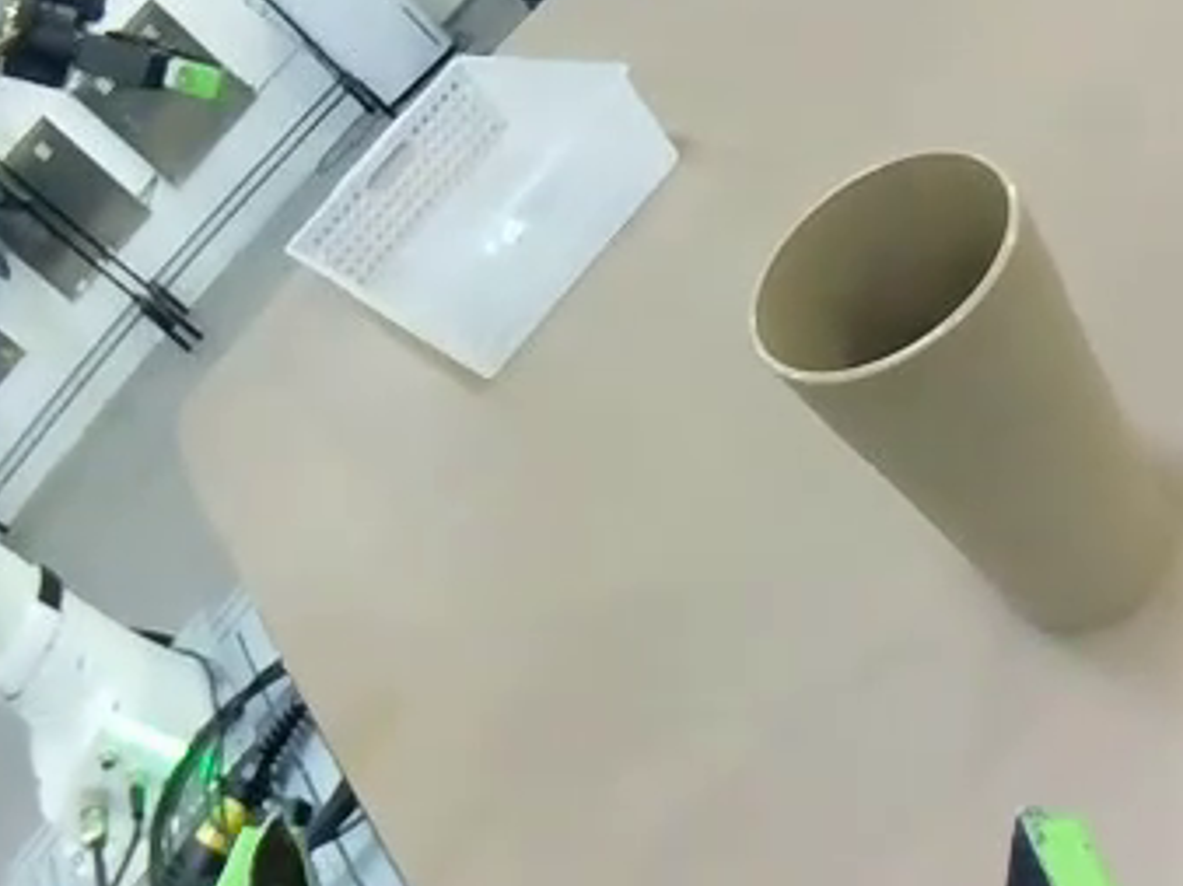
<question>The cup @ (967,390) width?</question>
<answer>about 7.1 cm</answer>
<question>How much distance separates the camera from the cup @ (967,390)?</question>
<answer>about 32.8 cm</answer>
